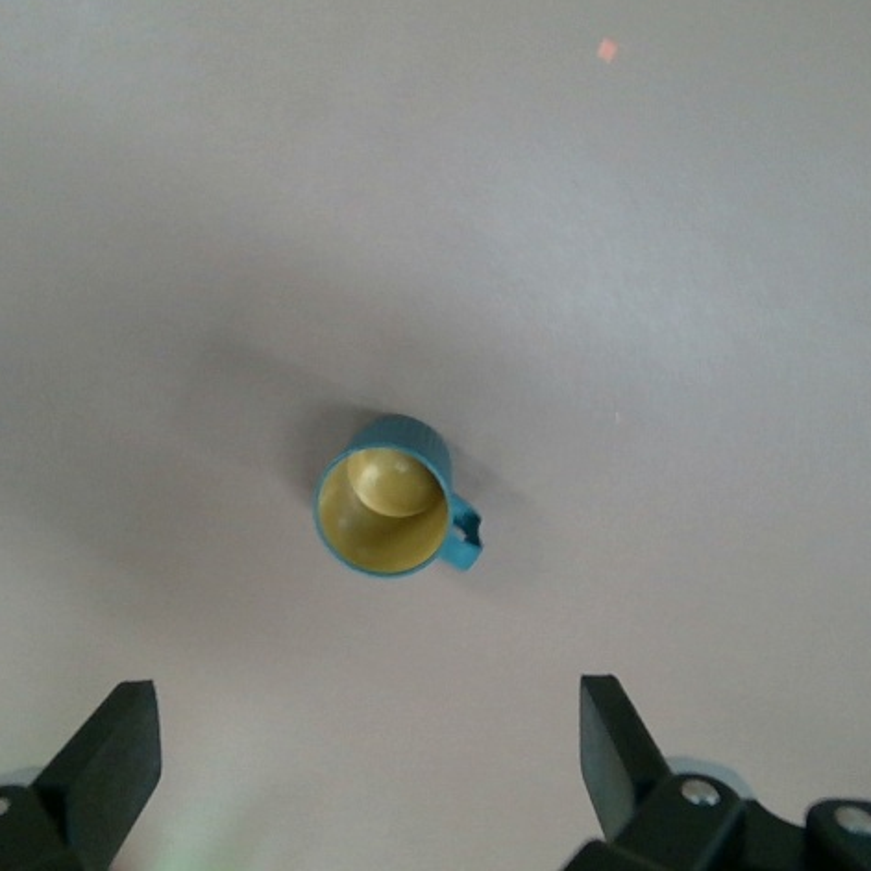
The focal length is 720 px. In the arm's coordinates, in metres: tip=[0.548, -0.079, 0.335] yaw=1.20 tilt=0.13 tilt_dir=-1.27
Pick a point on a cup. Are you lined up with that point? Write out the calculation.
Cup: at (389, 511)
Going straight down, the gripper lands at: (445, 422)
Error right in the image: about -0.039 m
Error up in the image: about -0.063 m
Image right, in the arm's axes = (cos(yaw), sin(yaw)) = (cos(1.20), sin(1.20)) = (0.362, 0.932)
Image up, in the arm's axes = (-sin(yaw), cos(yaw)) = (-0.932, 0.362)
Move = error right * image right + error up * image up = -0.039 * (0.362, 0.932) + (-0.063) * (-0.932, 0.362) = (0.045, -0.059) m
Target = tip + move = (0.548, -0.079) + (0.045, -0.059) = (0.593, -0.138) m
Length of the move = sqrt(0.045^2 + (-0.059)^2) = 0.074 m
Lined up (within 0.02 m)? 0.074 >= 0.02, so no
